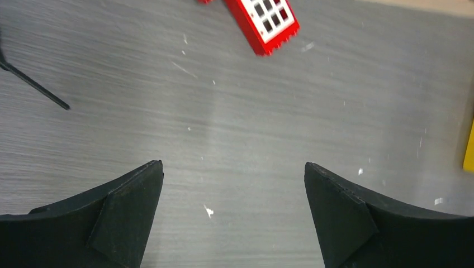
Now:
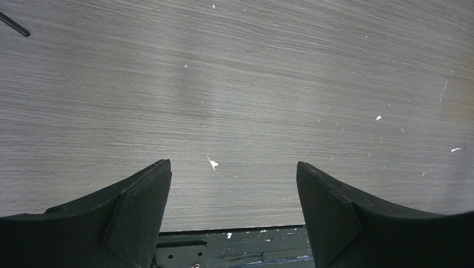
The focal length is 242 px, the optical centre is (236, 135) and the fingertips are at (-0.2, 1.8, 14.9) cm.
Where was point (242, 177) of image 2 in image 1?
[235, 224]
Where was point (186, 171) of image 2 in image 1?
[184, 218]
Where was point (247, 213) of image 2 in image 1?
[239, 259]
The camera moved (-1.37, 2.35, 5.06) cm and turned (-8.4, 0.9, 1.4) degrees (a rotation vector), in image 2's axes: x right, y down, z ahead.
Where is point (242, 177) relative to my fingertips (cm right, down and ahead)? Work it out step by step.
In image 1: (235, 224)
Lens distortion: small
Corrected for the turn = (235, 224) rotated by (8.4, -0.9, -1.4) degrees = (233, 186)
Parallax in x = 233 - 242 = -9 px, too small to triangulate
Depth ≈ 33.8 cm
Right of the camera = (x - centre x) × depth / focal length = (242 - 236) × 33.8 / 242 = 0.8 cm
Down from the camera = (y - centre y) × depth / focal length = (177 - 135) × 33.8 / 242 = 5.9 cm
Offset = (right, down, depth) - fingertips = (0.8, 5.9, 33.8) - (-0.2, 1.8, 14.9) = (1.0, 4.1, 18.9) cm
Between the fingers? no
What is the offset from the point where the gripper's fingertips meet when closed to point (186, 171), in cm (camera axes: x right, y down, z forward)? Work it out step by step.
In image 1: (184, 218)
Lens distortion: small, but the point shifts too little to triangulate reliably
Depth ≈ 31.0 cm
Right of the camera = (x - centre x) × depth / focal length = (186 - 236) × 31.0 / 242 = -6.4 cm
Down from the camera = (y - centre y) × depth / focal length = (171 - 135) × 31.0 / 242 = 4.6 cm
Offset = (right, down, depth) - fingertips = (-6.4, 4.6, 31.0) - (-0.2, 1.8, 14.9) = (-6.2, 2.8, 16.1) cm
Between the fingers? no
